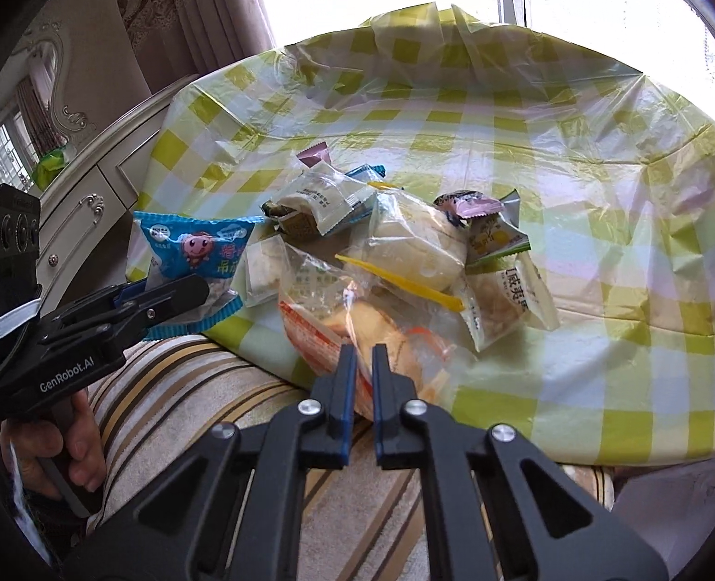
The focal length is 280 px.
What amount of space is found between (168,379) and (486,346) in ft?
0.76

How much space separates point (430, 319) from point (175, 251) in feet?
0.55

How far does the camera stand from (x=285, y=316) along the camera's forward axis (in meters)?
0.15

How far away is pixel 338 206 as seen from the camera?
219mm

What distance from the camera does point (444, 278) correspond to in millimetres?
166

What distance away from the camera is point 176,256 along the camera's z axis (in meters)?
0.13

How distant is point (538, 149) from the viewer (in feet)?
0.96

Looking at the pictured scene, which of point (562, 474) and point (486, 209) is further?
point (486, 209)

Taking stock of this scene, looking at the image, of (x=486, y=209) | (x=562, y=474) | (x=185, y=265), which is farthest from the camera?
(x=486, y=209)

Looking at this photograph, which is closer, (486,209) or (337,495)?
(337,495)

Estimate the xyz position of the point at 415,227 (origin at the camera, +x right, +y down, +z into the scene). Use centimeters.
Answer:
(3.5, -3.8, 16.7)

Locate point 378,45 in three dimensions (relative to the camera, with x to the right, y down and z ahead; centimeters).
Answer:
(3.9, -50.8, 42.4)

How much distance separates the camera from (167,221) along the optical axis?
4.92 inches

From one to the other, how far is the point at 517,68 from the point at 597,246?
0.41m

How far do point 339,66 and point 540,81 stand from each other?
419mm

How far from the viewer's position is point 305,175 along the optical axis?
0.785 feet

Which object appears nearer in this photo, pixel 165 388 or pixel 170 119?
pixel 165 388

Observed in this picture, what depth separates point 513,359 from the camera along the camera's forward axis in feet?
0.54

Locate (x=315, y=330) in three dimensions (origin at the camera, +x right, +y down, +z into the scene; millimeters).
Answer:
(-20, 20, 135)

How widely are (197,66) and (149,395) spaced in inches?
33.29

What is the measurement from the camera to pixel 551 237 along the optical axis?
8.32 inches

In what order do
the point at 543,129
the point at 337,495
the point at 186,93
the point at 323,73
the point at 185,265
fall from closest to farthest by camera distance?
the point at 337,495
the point at 185,265
the point at 543,129
the point at 186,93
the point at 323,73

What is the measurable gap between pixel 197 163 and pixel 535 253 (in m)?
0.51
